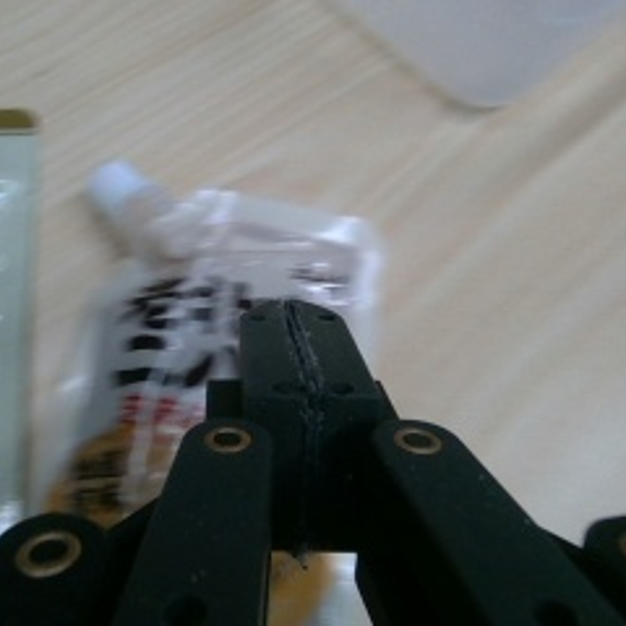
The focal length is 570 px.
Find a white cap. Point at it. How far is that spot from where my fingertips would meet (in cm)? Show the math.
Where the fingertips would meet: pixel (285, 350), depth ≈ 11.4 cm
White cap: pixel (121, 181), depth ≈ 19.3 cm
Ahead = object depth - fingertip depth = 19.3 - 11.4 = 7.9 cm
Right of the fingertips ≈ -4.9 cm
Down from the fingertips ≈ -5.3 cm
Total distance = √(ahead² + right² + down²) = √(7.9² + (-4.9)² + (-5.3)²) = 10.7 cm
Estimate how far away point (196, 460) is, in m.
0.065
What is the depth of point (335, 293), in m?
0.184
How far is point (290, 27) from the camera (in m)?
0.234
